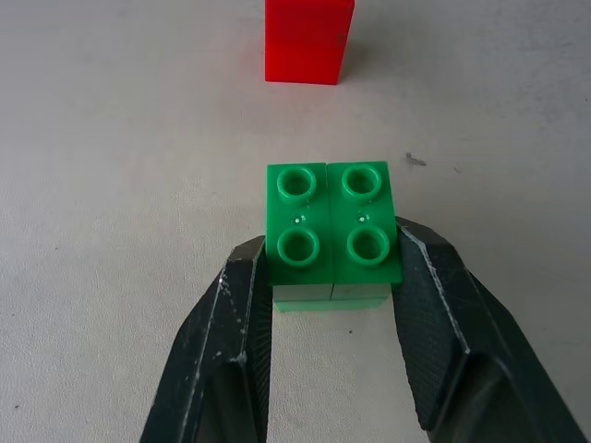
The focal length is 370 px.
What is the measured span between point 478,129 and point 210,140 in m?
0.110

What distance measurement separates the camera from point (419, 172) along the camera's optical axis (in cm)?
14.0

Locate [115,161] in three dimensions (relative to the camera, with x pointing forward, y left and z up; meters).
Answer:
(0.137, 0.068, 0.023)

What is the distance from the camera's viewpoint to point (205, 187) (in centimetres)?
13.4

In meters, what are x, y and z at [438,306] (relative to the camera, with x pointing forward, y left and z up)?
(0.066, -0.026, -0.015)

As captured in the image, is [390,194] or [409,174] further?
[409,174]

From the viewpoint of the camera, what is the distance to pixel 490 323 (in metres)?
0.061

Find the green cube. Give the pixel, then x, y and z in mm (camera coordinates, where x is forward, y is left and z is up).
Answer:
(329, 227), at (91, -8, -1)

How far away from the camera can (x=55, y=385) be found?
0.106 metres

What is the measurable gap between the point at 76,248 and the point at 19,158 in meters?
0.046

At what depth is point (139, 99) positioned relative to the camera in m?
0.149

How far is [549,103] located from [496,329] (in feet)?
0.466

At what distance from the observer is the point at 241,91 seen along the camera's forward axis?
153 mm

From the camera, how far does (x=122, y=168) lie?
0.136m

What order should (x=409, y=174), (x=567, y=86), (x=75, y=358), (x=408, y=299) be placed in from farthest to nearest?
(x=567, y=86), (x=409, y=174), (x=75, y=358), (x=408, y=299)

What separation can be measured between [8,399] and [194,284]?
0.061 m

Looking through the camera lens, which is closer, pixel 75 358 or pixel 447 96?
pixel 75 358

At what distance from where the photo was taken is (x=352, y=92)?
15.5 cm
